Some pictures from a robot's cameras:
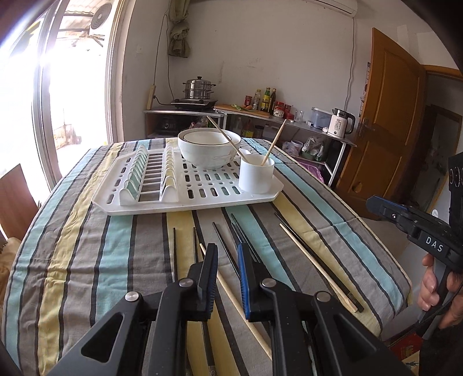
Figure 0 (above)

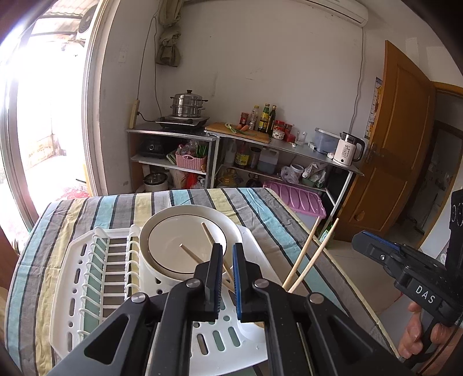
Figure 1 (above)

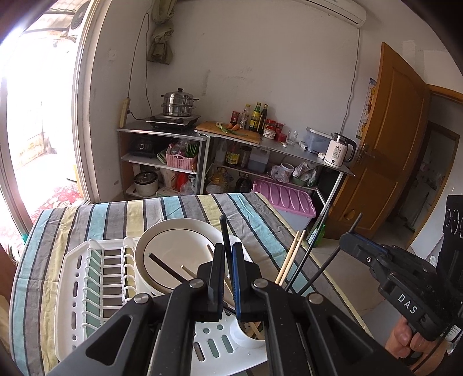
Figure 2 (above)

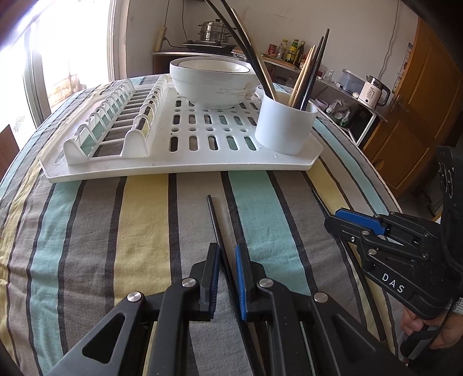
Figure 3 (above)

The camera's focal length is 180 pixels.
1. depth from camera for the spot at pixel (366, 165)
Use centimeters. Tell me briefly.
Roughly 27.1 centimeters from the viewpoint.
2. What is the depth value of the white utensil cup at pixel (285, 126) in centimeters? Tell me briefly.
Approximately 17.4 centimeters.
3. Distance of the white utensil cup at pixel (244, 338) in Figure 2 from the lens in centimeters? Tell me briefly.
It's about 18.1 centimeters away.
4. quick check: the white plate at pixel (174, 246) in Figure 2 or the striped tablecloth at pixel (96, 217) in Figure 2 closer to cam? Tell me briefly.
It's the white plate.
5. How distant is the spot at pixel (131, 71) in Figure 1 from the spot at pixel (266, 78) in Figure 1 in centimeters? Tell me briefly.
I'd say 109.1 centimeters.
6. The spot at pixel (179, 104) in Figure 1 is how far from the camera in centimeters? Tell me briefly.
The camera is 115.7 centimeters from the spot at pixel (179, 104) in Figure 1.
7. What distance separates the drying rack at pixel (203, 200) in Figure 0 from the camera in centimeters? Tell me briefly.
Maybe 32.0 centimeters.
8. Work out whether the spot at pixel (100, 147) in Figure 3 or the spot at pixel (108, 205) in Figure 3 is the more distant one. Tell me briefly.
It would be the spot at pixel (100, 147) in Figure 3.
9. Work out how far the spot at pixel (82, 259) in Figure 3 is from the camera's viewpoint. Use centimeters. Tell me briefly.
It's about 10.0 centimeters away.
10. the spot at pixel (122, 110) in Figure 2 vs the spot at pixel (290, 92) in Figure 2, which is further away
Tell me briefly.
The spot at pixel (290, 92) in Figure 2, it's more distant.
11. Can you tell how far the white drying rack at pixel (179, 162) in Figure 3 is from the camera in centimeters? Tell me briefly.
About 16.6 centimeters.
